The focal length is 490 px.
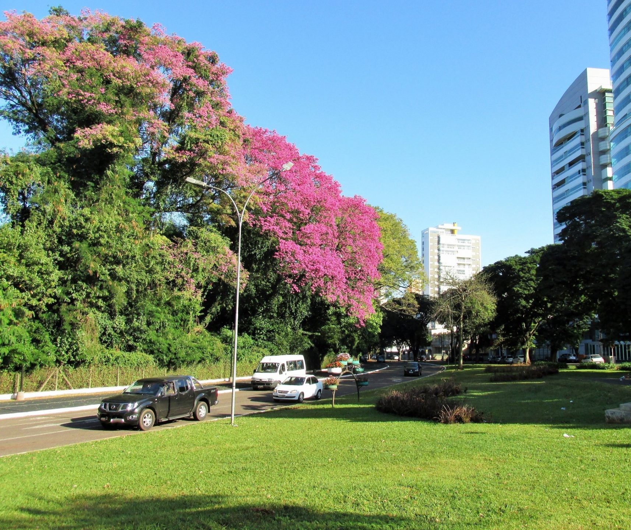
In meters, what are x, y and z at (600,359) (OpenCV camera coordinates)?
(36.64, 12.17, 62.41)

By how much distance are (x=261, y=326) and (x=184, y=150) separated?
15988mm

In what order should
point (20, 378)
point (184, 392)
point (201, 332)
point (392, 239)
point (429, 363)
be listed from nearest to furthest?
point (184, 392)
point (20, 378)
point (201, 332)
point (392, 239)
point (429, 363)

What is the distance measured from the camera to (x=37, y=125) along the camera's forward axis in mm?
27078

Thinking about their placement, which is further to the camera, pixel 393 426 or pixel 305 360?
pixel 305 360

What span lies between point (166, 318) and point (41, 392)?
8.27m

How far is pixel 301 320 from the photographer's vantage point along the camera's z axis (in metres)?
42.3

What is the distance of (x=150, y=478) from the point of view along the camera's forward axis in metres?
7.98

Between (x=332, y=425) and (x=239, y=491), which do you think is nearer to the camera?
(x=239, y=491)

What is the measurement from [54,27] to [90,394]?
19729mm

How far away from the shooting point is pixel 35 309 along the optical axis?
78.0ft

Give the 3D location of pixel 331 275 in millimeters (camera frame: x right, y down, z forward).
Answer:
(1111, 728, 33750)

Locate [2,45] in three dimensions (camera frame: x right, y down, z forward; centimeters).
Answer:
(-1567, -1096, 2431)

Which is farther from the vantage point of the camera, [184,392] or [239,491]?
[184,392]

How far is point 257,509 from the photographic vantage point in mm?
5973

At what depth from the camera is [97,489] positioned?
735 centimetres

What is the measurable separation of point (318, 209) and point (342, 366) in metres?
16.6

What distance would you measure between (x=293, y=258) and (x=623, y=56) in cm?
6444

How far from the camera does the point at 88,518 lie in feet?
19.5

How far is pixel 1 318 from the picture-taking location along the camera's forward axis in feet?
68.2

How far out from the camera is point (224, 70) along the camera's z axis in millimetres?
30766

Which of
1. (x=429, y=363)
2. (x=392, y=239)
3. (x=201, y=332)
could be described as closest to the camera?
(x=201, y=332)

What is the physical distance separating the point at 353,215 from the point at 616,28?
2412 inches
